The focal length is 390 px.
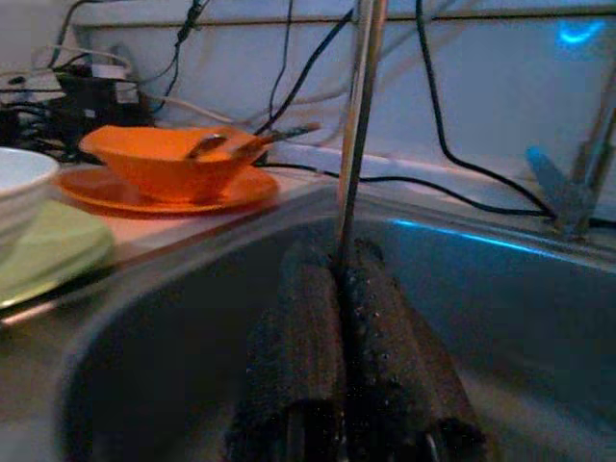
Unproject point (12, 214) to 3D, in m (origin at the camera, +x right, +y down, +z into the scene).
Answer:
(-0.148, -0.006, 0.192)

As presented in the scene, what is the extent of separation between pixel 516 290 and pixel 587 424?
0.440 feet

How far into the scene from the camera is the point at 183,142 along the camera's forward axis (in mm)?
468

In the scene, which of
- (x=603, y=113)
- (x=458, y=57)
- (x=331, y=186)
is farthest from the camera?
(x=331, y=186)

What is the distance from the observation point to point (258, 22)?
52.1 cm

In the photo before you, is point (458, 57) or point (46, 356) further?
point (458, 57)

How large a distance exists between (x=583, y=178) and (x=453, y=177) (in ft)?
0.419

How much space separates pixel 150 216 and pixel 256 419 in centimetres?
34.1

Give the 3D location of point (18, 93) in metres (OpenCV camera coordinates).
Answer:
(-0.520, -0.240, 0.689)

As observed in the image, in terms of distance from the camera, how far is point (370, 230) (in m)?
0.406

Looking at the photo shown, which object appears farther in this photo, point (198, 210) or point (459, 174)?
point (459, 174)

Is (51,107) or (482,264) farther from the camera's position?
(51,107)

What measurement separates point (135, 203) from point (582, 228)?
42.4cm

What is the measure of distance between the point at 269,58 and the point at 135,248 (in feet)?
1.129

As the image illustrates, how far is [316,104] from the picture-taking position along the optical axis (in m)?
0.514

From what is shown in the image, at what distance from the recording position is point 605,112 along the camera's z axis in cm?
32.9

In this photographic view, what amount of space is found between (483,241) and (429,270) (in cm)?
6.0

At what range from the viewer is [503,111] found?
1.322 ft

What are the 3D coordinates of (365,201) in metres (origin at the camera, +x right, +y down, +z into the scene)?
(0.064, -0.028, 0.432)

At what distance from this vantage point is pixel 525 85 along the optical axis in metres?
0.387

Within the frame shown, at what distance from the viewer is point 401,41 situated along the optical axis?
1.406 feet

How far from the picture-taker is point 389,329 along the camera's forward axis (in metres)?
0.064

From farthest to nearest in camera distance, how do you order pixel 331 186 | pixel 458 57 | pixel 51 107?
pixel 51 107
pixel 331 186
pixel 458 57
